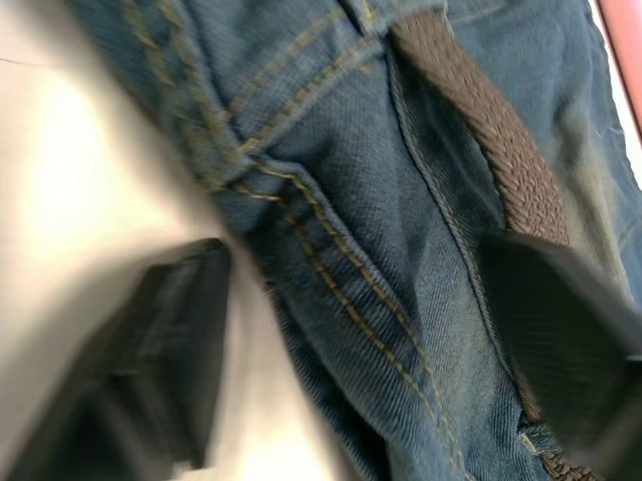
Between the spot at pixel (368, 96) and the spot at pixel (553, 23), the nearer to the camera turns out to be the spot at pixel (368, 96).
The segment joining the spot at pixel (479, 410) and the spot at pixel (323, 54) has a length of 115 mm.
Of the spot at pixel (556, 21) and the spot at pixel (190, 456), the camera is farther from the spot at pixel (556, 21).
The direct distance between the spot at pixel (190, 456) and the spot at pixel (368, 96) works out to 82 mm.
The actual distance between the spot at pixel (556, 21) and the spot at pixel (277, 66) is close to 179 mm.
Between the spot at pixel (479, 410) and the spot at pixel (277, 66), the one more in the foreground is the spot at pixel (277, 66).
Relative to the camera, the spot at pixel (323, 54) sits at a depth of 84 mm.
